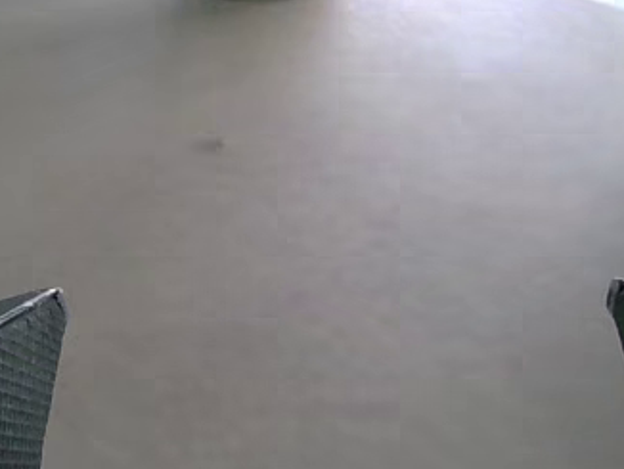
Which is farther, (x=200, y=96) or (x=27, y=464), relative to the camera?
(x=200, y=96)

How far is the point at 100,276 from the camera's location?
0.589ft

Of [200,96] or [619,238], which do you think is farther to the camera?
[200,96]

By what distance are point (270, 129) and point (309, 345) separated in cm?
8.8

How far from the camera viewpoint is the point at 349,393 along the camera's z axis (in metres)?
0.151

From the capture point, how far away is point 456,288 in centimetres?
17.4

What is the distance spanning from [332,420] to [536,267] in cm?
6.4

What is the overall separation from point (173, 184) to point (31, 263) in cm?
4.5

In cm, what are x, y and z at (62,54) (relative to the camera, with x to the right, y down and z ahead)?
(-9.3, -6.7, 27.5)

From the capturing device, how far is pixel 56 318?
0.096m

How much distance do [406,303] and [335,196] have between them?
1.69 inches

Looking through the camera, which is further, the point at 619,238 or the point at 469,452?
the point at 619,238

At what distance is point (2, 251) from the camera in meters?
0.187

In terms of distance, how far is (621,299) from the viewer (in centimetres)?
10.2

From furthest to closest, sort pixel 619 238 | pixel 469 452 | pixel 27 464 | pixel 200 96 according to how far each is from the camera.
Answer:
pixel 200 96
pixel 619 238
pixel 469 452
pixel 27 464

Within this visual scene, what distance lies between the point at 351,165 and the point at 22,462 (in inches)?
5.66

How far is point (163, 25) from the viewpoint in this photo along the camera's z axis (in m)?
0.292

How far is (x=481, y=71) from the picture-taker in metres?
0.251

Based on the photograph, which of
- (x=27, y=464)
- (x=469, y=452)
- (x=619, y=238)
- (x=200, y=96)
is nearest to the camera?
(x=27, y=464)

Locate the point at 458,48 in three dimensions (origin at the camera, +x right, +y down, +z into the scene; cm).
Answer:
(5.1, -6.5, 26.6)

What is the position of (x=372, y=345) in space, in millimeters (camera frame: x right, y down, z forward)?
(13, 24, 161)

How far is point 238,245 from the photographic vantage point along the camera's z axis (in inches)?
7.39

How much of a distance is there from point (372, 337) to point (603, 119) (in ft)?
0.368
